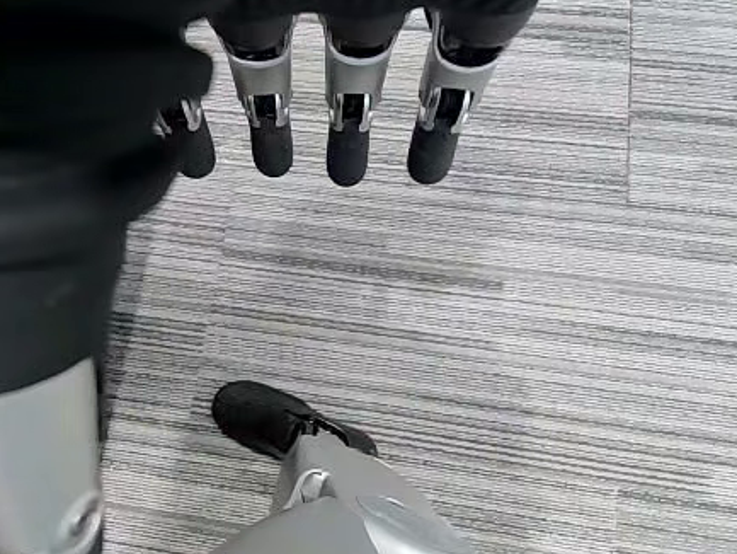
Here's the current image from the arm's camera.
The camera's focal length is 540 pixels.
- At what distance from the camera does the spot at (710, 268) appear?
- 25.3 inches.
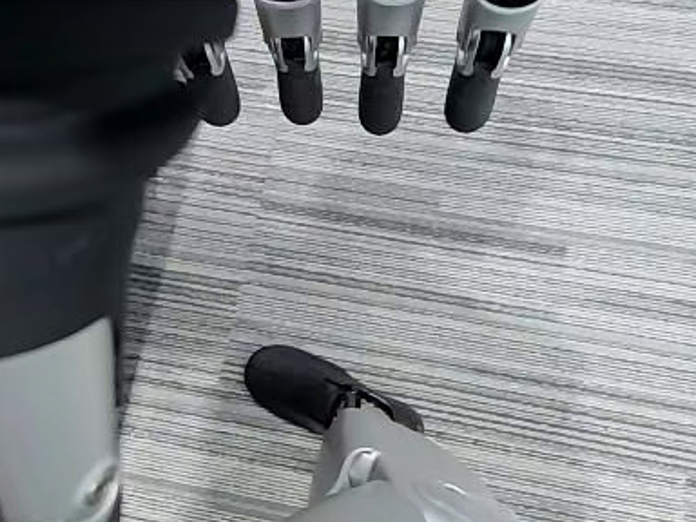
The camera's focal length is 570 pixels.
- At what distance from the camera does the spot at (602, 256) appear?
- 23.2 inches.
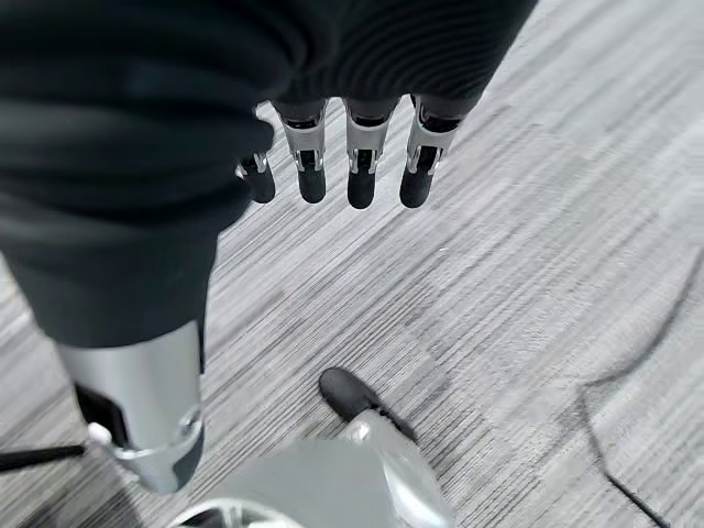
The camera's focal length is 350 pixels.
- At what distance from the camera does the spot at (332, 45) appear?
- 2.7 inches.
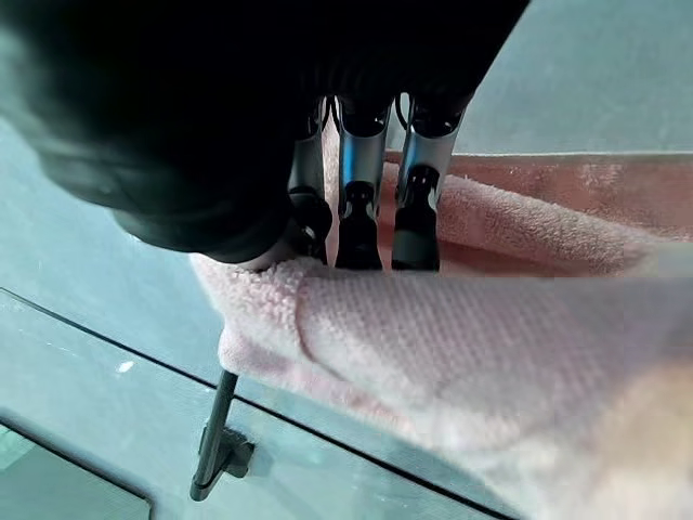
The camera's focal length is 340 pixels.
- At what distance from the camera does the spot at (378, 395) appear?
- 4.0 inches.
